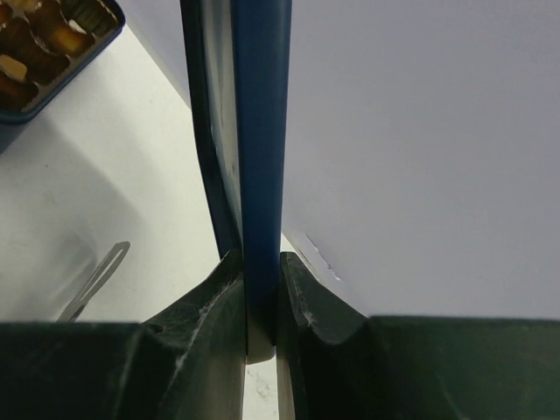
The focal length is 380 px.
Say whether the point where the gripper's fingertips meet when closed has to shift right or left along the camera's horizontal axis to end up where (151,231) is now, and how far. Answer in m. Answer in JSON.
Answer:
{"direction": "left", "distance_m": 0.106}

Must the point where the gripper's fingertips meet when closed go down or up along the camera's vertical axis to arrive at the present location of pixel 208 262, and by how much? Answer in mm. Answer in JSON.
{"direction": "down", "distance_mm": 35}

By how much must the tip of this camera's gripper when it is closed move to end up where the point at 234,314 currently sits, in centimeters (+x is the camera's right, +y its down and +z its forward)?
(-0.3, 0.8, -5.6)

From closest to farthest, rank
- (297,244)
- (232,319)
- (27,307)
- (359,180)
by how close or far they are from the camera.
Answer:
1. (232,319)
2. (27,307)
3. (359,180)
4. (297,244)

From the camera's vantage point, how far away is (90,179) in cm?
30.2

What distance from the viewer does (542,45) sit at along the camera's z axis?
0.37 m

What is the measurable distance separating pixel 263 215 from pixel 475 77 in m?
0.40

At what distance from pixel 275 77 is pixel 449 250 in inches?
20.01

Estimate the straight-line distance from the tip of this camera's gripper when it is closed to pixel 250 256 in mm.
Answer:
47

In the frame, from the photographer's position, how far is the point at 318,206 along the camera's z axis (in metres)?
0.54

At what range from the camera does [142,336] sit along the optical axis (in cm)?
3.5

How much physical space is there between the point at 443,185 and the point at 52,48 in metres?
0.43

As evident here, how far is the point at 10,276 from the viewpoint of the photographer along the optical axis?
0.741 ft

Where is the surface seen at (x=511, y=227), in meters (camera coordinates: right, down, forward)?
(0.287, 0.022, 0.477)

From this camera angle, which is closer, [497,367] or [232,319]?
[497,367]

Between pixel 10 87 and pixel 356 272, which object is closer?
pixel 10 87

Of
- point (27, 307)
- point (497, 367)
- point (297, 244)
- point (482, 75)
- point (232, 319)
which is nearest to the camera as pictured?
point (497, 367)

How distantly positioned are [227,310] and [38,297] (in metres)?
0.21

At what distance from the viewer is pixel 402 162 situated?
1.544 feet

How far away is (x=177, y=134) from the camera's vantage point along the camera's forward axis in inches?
16.50

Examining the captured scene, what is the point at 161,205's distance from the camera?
0.36 m

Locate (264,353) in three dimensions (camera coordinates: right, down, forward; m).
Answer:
(-0.005, 0.048, 0.128)

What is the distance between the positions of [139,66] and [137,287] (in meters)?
0.25

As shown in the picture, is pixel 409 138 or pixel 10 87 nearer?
pixel 10 87

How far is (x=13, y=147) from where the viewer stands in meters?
0.26

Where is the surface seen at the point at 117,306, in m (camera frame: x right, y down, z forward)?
(-0.120, 0.072, 0.277)

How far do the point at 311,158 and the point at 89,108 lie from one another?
0.892ft
